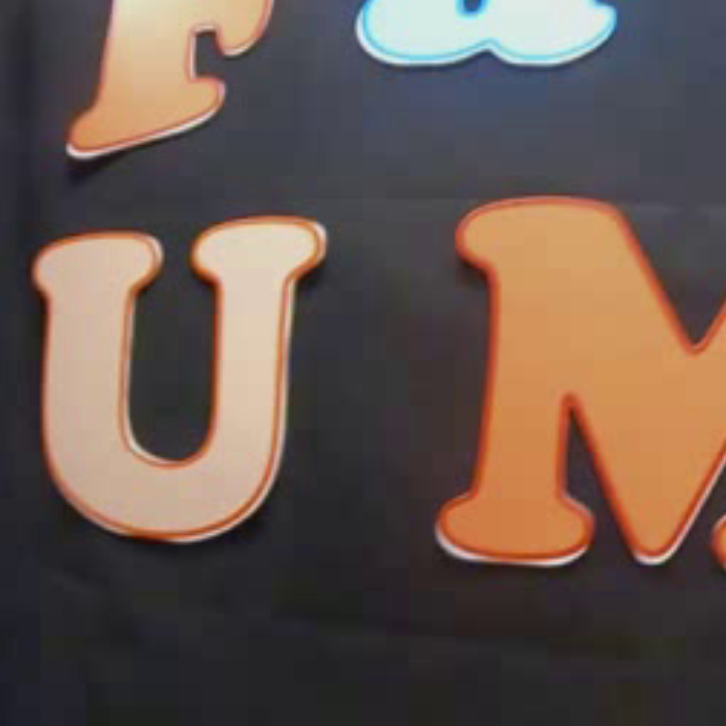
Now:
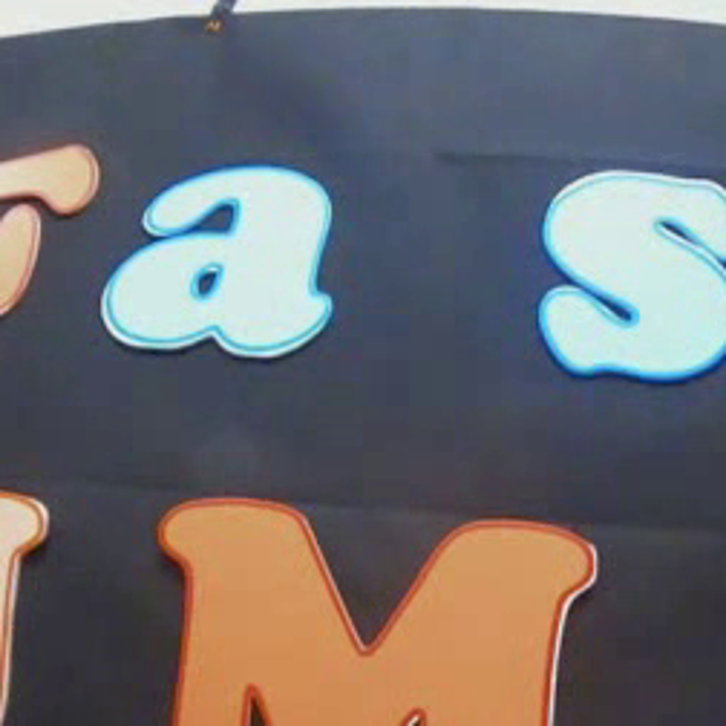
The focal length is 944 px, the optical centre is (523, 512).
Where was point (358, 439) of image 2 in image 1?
[663, 138]
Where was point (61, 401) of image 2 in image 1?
[323, 126]
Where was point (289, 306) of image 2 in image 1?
[569, 17]
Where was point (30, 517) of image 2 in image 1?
[303, 238]
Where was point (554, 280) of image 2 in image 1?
out of view
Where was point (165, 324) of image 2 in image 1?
[433, 41]
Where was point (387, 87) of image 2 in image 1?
out of view
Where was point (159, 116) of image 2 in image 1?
out of view
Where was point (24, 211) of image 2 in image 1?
out of view
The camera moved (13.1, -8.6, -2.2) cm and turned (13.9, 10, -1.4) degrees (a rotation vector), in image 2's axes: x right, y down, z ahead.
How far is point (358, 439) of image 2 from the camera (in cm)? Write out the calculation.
Same point in image 1: (663, 138)
Lens distortion: too large to triangulate
Estimated depth ≈ 79.1 cm
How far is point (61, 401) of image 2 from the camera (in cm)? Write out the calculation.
Same point in image 1: (323, 126)
Lens distortion: too large to triangulate
Estimated depth ≈ 82.0 cm
